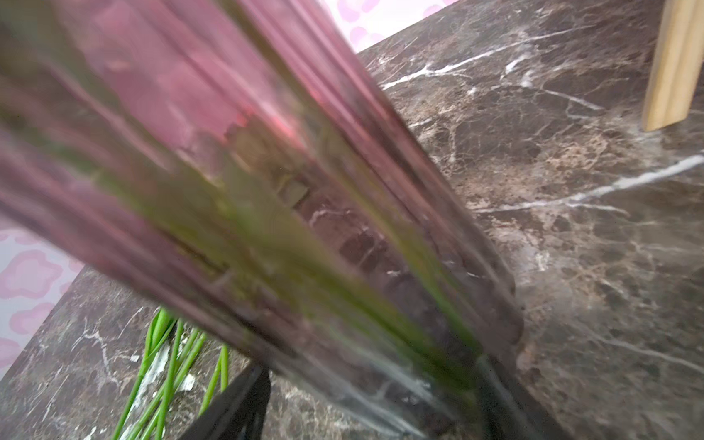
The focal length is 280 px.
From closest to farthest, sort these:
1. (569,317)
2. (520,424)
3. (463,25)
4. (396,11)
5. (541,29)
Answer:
(520,424)
(569,317)
(541,29)
(463,25)
(396,11)

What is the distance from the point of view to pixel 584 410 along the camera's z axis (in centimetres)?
11.1

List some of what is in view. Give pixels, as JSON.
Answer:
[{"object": "tulip vase", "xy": [272, 184]}]

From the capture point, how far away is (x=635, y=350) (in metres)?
0.111

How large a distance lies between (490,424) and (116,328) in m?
0.464

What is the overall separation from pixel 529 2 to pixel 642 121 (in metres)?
0.193

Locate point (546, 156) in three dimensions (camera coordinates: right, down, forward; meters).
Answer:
(0.128, -0.039, 0.176)

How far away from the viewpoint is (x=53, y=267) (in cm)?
61.7

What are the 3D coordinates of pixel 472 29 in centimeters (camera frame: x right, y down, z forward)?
(13.4, -19.5, 29.8)

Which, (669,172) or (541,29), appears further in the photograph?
(541,29)

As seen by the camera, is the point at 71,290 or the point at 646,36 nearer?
the point at 646,36

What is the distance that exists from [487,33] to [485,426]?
12.84 inches

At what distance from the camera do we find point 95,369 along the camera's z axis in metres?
0.354

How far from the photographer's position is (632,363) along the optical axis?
11.0 centimetres

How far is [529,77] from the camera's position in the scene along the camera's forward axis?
0.219 metres

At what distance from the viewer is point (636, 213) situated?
0.134 meters

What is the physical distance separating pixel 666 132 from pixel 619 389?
0.436 ft

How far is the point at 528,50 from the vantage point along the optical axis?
0.773 ft
